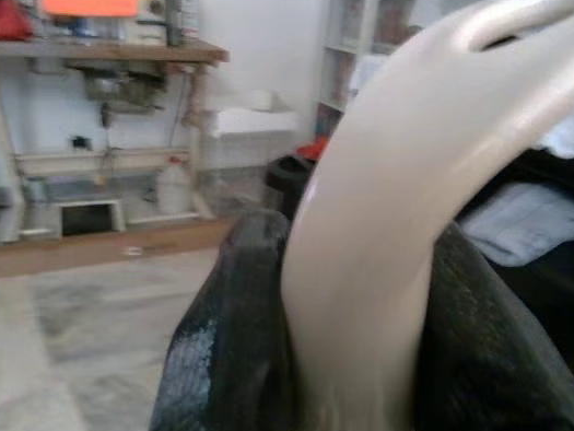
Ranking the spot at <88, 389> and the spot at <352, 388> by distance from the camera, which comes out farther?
the spot at <88, 389>

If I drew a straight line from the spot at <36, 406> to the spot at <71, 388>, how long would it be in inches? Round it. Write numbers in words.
three inches

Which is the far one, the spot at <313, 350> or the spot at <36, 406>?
the spot at <36, 406>

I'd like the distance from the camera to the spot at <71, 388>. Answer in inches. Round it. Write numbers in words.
forty inches

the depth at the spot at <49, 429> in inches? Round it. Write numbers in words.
thirty-six inches

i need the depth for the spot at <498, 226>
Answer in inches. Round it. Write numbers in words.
thirty-seven inches

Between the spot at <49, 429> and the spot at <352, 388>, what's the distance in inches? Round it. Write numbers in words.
forty-three inches

